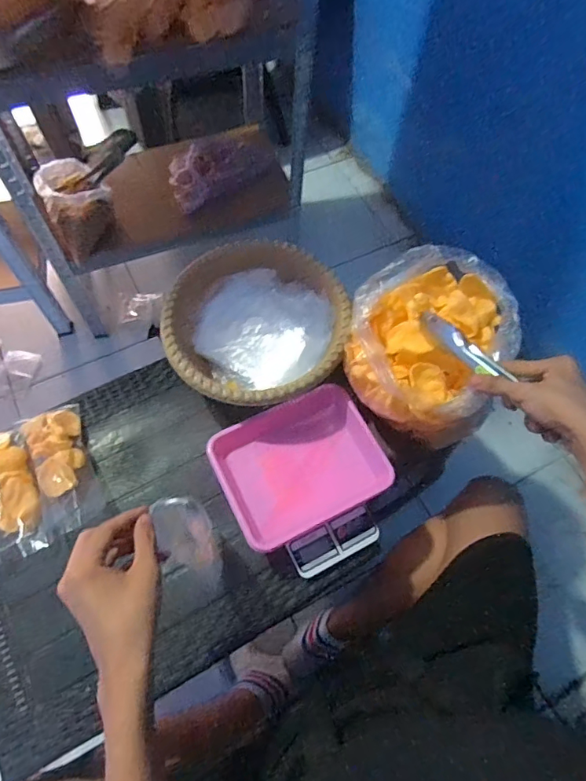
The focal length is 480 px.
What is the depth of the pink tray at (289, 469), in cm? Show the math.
Edges: (227, 501), (370, 429)
Actual size: about 23.2 cm
Size in pixels = sqrt((370 - 227)^2 + (501 - 429)^2) = 160 px
Distance = focal length * actual size / size in pixels = 480 * 23.2 / 160 = 69.6 cm
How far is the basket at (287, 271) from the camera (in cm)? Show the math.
Edges: (160, 323), (350, 323)
Actual size: about 29.6 cm
Size in pixels = 350 - 160 = 190 px
Distance = focal length * actual size / size in pixels = 480 * 29.6 / 190 = 74.8 cm
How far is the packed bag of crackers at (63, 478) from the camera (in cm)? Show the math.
Edges: (44, 413), (80, 527)
Actual size: about 17.8 cm
Size in pixels = sqrt((80 - 44)^2 + (527 - 413)^2) = 120 px
Distance = focal length * actual size / size in pixels = 480 * 17.8 / 120 = 71.2 cm
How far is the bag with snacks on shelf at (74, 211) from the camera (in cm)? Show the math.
Edges: (44, 164), (86, 261)
Actual size: about 23.6 cm
Size in pixels = sqrt((86 - 44)^2 + (261 - 164)^2) = 106 px
Distance = focal length * actual size / size in pixels = 480 * 23.6 / 106 = 106.9 cm
